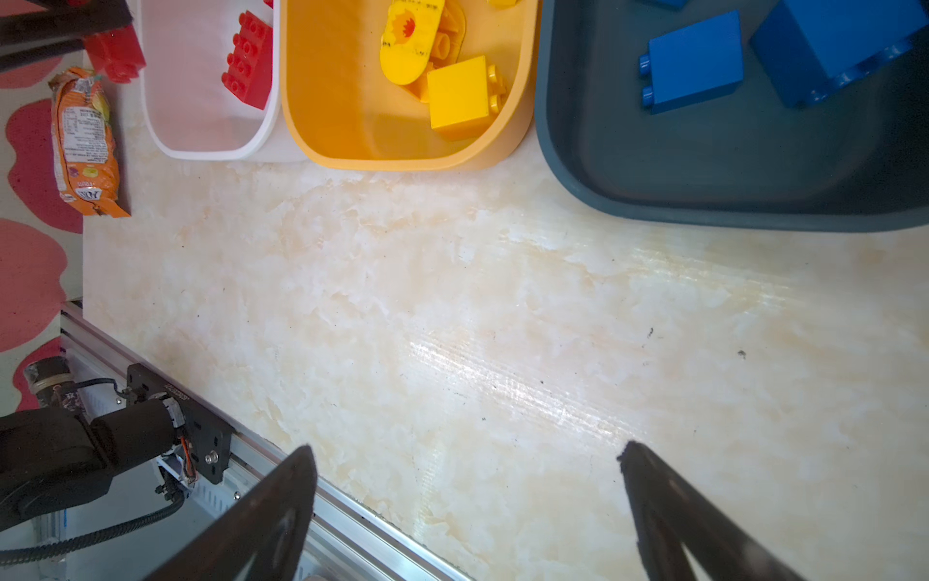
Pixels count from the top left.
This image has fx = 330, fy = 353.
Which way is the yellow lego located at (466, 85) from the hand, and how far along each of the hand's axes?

Roughly 0.1 centimeters right, 9.6 centimeters up and 16.0 centimeters forward.

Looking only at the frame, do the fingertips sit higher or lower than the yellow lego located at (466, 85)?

The fingertips are lower in the frame.

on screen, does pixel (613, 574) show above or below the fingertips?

In the image, pixel (613, 574) is below the fingertips.

